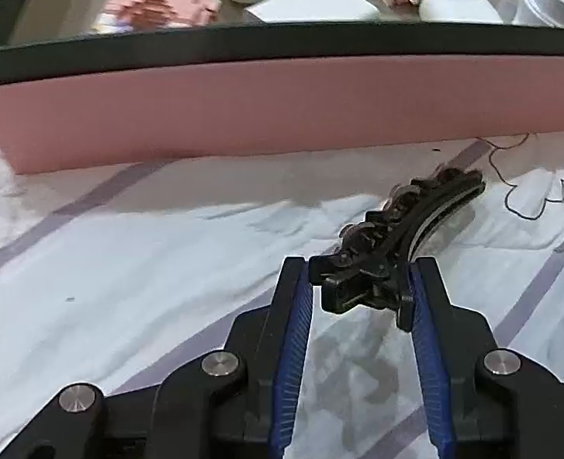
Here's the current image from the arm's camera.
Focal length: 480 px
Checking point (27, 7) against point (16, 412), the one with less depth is point (16, 412).
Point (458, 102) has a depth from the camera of 17.3 centimeters.
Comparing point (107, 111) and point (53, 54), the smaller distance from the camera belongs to point (53, 54).
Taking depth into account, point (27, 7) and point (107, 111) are 7.5 centimeters apart.
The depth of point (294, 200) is 17.4 centimeters.
